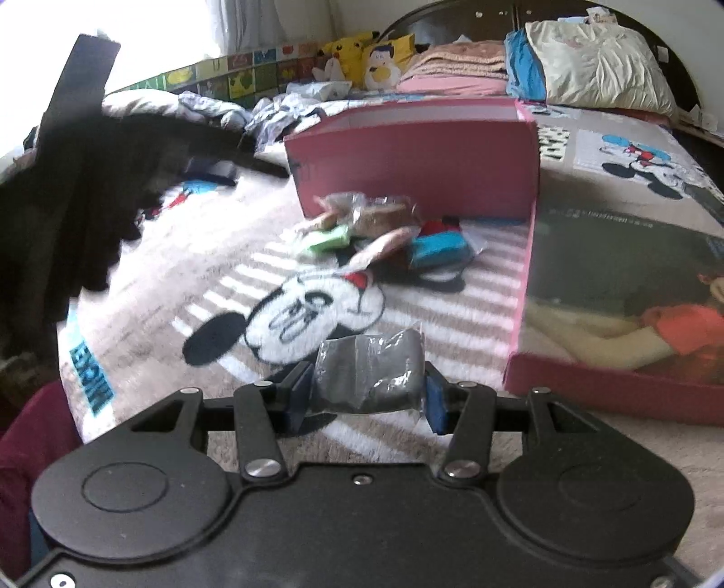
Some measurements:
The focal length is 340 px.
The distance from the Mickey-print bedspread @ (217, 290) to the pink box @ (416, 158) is 9 inches.
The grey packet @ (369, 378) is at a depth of 5 inches.
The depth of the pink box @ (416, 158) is 12 inches.
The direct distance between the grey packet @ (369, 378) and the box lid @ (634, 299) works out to 7 inches.
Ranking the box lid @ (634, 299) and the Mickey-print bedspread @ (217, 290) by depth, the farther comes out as the Mickey-print bedspread.
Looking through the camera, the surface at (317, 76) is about 66 inches away.
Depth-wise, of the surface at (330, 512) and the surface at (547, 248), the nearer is the surface at (330, 512).
